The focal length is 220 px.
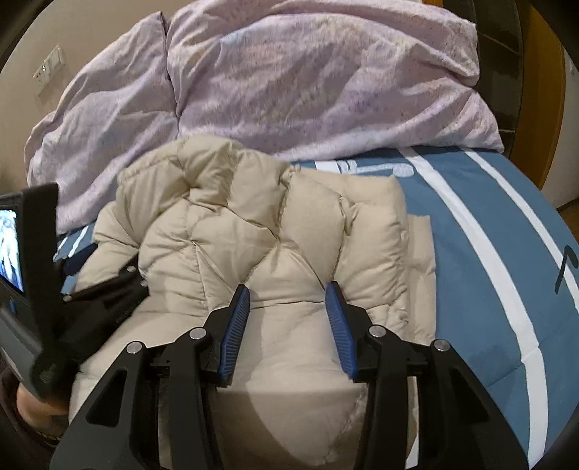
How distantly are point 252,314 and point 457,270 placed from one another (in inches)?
6.51

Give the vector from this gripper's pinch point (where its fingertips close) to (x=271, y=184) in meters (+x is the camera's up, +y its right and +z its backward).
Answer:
(0.068, -0.012, -0.005)

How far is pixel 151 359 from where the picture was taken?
0.062 m

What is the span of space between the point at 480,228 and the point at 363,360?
205 mm

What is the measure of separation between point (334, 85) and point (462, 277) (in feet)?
0.850

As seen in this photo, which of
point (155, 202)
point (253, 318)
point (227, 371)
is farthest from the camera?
point (155, 202)

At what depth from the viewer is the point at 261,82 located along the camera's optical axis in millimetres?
240

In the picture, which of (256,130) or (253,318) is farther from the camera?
(256,130)

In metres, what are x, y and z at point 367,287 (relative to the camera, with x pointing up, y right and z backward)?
(-0.028, 0.041, -0.111)

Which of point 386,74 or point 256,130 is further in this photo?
point 256,130

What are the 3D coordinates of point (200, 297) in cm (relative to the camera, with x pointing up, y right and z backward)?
(-3.5, -5.0, -11.5)

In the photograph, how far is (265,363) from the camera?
0.287 feet

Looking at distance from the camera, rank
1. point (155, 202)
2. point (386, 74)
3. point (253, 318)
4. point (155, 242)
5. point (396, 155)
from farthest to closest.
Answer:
point (396, 155), point (386, 74), point (155, 202), point (155, 242), point (253, 318)

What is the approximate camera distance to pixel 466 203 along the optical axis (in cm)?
19.4

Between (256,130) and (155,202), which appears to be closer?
(155,202)

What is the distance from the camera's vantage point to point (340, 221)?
12.3cm

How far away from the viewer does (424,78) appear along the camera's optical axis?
21.3 centimetres

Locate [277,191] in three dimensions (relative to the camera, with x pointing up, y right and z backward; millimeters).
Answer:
(27, -7, -135)

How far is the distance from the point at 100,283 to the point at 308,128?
291 mm

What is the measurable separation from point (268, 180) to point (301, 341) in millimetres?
94

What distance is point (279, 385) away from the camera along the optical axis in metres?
0.077

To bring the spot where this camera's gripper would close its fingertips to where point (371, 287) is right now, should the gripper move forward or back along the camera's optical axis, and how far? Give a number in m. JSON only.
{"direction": "back", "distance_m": 0.019}

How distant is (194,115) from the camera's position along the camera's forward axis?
292mm

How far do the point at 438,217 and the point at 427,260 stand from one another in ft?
0.291

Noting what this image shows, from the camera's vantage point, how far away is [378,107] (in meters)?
0.239

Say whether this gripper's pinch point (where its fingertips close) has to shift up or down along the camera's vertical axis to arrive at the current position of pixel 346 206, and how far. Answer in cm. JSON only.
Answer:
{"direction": "up", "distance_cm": 5.3}

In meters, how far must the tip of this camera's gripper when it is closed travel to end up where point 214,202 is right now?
0.076
